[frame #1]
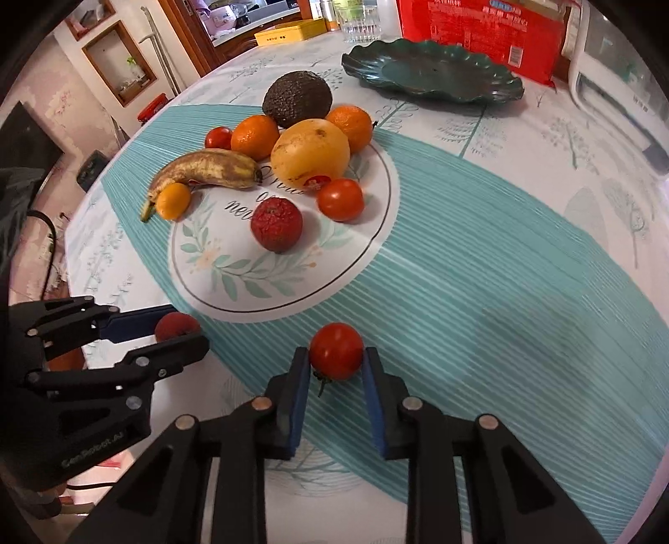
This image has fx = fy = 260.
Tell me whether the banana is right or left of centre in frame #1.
left

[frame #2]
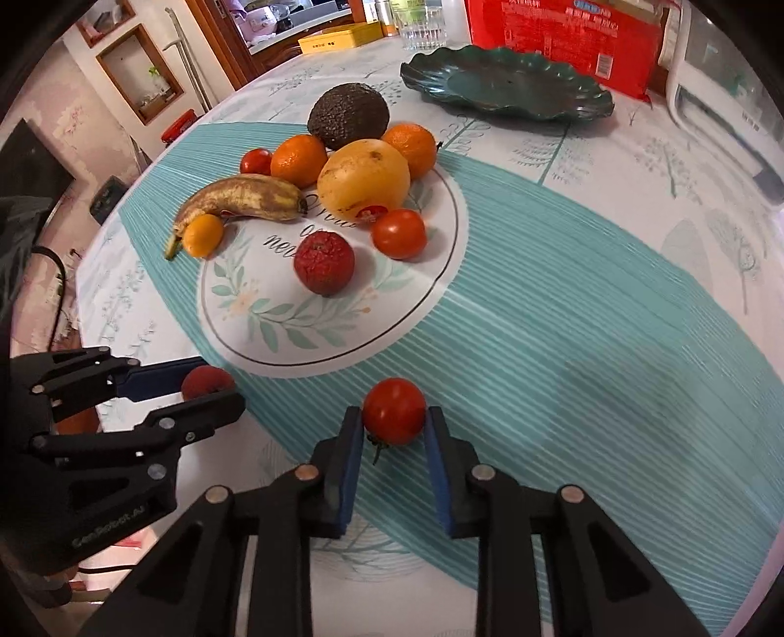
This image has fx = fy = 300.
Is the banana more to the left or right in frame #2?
left

